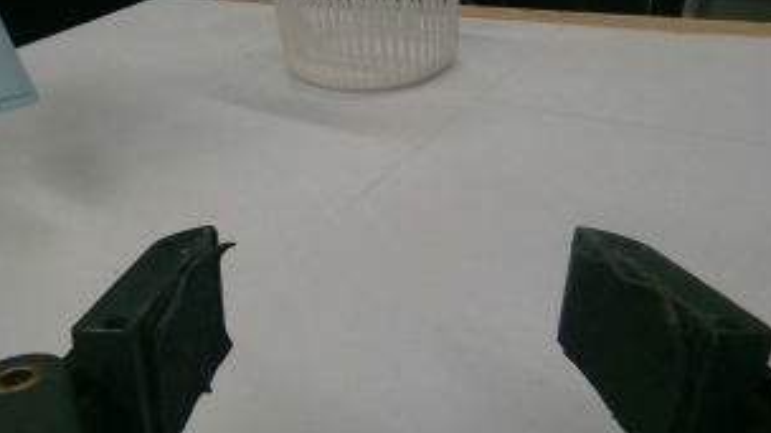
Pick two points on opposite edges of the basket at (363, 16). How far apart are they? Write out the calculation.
Physical span: about 11.8 cm
Edges: (277, 18), (457, 18)
Apparent span = 457 - 277 = 180 px
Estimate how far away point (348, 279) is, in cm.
21.7
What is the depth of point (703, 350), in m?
0.067
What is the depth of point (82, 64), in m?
0.489
